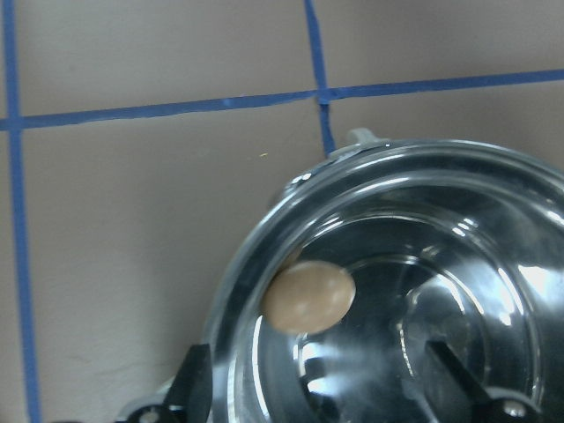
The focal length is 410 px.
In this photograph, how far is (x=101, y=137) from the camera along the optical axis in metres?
0.342

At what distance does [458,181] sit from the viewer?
24.2 cm

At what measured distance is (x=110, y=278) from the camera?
33.3cm

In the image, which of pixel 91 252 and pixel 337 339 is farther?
pixel 91 252

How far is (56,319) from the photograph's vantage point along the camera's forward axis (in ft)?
1.075

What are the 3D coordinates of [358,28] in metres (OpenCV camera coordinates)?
(0.065, -0.164, 0.362)

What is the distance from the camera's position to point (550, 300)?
0.898 feet

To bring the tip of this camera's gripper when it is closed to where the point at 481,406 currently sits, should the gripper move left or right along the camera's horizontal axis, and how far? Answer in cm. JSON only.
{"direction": "right", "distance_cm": 4.1}

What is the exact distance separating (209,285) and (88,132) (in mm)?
163

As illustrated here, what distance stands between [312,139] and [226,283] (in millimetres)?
178

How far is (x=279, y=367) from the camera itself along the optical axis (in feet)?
0.870

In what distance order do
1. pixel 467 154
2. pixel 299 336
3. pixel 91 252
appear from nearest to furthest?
pixel 467 154
pixel 299 336
pixel 91 252

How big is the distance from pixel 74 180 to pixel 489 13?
393 mm

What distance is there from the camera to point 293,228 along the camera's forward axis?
0.220 meters

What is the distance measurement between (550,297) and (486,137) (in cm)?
15.0

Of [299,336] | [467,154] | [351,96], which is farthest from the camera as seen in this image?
[351,96]

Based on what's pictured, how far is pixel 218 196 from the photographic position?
34.3 cm

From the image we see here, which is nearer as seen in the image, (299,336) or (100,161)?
(299,336)

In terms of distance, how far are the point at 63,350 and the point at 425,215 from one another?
0.297m

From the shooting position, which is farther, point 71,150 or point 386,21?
point 386,21

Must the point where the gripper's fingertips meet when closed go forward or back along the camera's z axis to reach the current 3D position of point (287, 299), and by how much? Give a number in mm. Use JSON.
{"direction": "forward", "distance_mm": 62}

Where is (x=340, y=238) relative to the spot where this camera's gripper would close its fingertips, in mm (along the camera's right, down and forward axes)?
(25, -41, 112)

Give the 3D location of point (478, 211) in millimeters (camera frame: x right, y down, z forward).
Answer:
(128, -1, 268)

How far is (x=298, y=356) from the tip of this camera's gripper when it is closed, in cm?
12.4

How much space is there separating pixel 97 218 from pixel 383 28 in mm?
296

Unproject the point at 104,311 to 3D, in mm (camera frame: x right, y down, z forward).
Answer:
(-145, 80, 330)

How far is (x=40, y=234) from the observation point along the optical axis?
1.091ft
